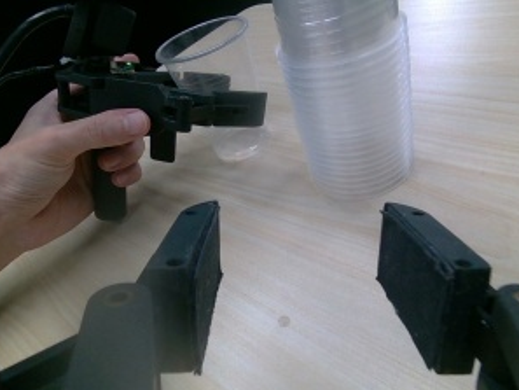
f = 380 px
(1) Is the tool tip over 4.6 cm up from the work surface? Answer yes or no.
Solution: Yes
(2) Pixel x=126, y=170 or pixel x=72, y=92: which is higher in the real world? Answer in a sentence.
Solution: It's pixel x=72, y=92.
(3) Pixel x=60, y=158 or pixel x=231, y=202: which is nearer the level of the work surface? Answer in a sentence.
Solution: Pixel x=231, y=202 is lower.
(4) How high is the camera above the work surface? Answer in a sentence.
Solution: It's 17.1 cm up.
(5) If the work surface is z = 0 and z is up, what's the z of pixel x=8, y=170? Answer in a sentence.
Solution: It's 8.3 cm up.
